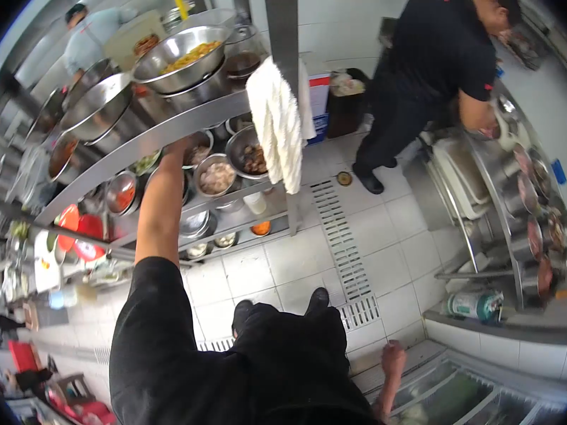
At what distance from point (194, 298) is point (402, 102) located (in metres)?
1.62

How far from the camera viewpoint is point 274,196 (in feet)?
3.13

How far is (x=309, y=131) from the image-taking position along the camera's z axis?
1.388 ft

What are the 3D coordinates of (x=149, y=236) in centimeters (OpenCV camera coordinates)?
(-19.9, 3.4, 28.0)

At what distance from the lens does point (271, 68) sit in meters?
0.25

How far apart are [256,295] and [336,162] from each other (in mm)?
1120

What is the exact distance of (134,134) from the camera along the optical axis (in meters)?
0.30

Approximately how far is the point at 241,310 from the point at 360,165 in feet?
4.09

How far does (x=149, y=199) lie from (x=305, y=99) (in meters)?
0.32

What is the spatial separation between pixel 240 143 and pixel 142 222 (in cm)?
36.9

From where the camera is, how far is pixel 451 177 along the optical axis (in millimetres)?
920

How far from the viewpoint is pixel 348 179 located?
154.2 centimetres

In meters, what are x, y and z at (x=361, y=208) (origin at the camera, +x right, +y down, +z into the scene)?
(0.545, -0.028, 1.465)

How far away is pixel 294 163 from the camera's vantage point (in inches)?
17.53

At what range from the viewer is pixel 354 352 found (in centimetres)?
121.7

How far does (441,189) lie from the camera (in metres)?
1.07

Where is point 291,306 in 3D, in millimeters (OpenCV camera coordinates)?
(48, 611, 1337)
